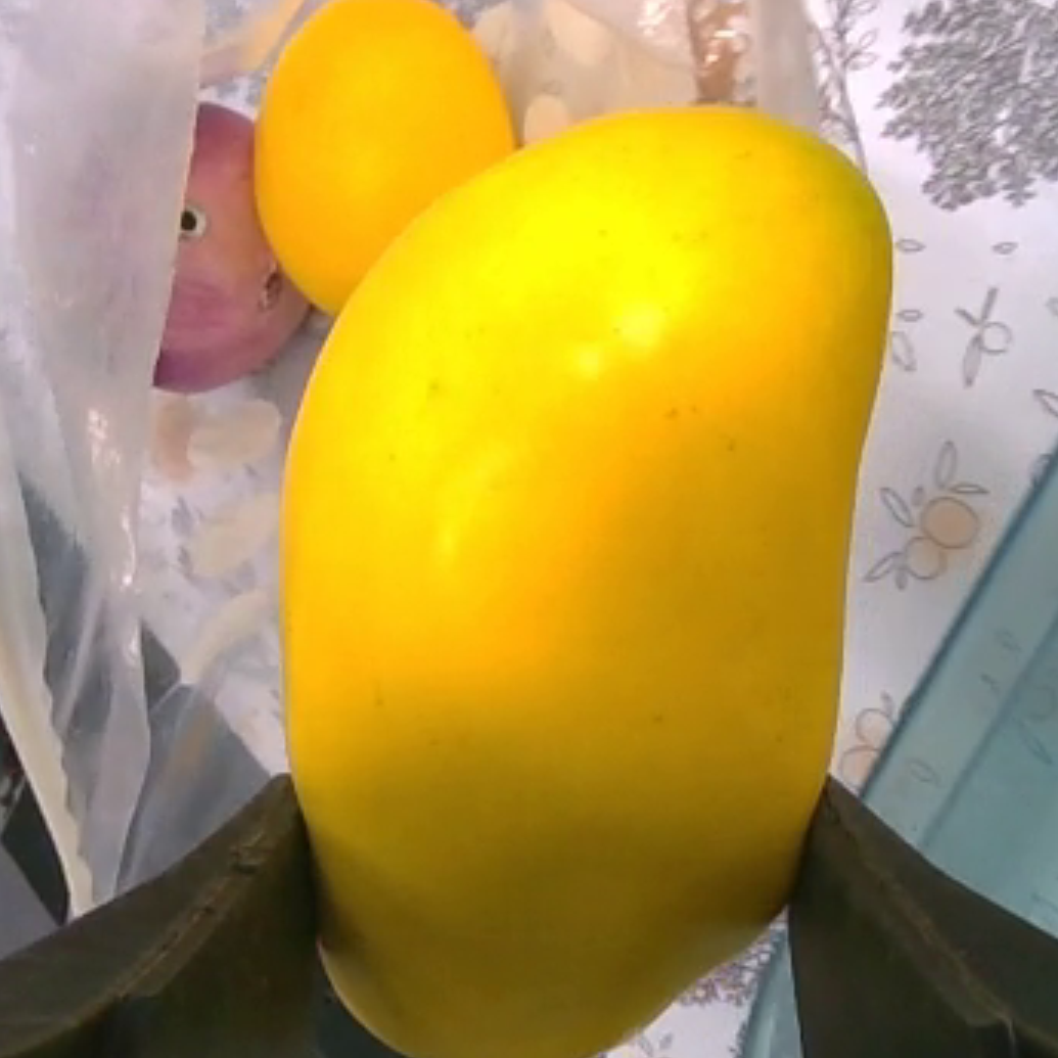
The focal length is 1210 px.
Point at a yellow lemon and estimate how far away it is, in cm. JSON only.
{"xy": [378, 105], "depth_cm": 27.9}
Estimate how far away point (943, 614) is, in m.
0.28
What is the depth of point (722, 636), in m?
0.11
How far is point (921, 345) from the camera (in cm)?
27.3
